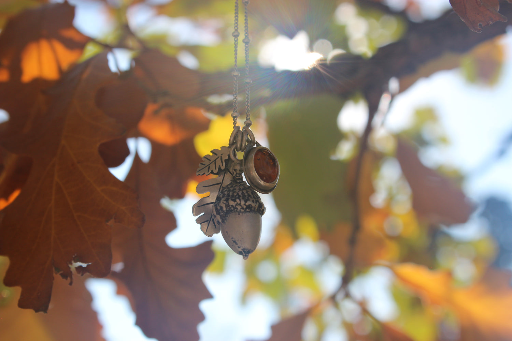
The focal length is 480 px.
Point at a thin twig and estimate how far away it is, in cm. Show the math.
Position in the image: (357, 203)
Edge pixels: (344, 288), (369, 112)
Size in the image = sqrt((369 - 344)^2 + (288 - 112)^2) = 178 px
True size: about 7.9 cm
Depth = focal length * true size / size in the image = 480 * 7.9 / 178 = 21.3 cm
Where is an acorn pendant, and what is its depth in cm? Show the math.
Position in the image: (236, 194)
Edge pixels: (228, 245), (241, 131)
Size in the image = sqrt((241 - 228)^2 + (245 - 131)^2) = 115 px
True size: about 3.1 cm
Depth = focal length * true size / size in the image = 480 * 3.1 / 115 = 12.9 cm
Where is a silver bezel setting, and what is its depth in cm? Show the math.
Position in the image: (252, 170)
Edge pixels: (249, 145), (266, 193)
Size in the image = sqrt((266 - 249)^2 + (193 - 145)^2) = 51 px
True size: about 1.4 cm
Depth = focal length * true size / size in the image = 480 * 1.4 / 51 = 13.2 cm
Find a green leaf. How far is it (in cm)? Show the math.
Position in the image: (309, 160)
Edge pixels: (300, 100), (320, 227)
Size in the image = sqrt((320 - 300)^2 + (227 - 100)^2) = 129 px
True size: about 5.4 cm
Depth = focal length * true size / size in the image = 480 * 5.4 / 129 = 20.1 cm
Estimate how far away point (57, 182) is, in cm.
14.2
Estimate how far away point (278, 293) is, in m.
0.225
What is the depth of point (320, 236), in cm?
21.2
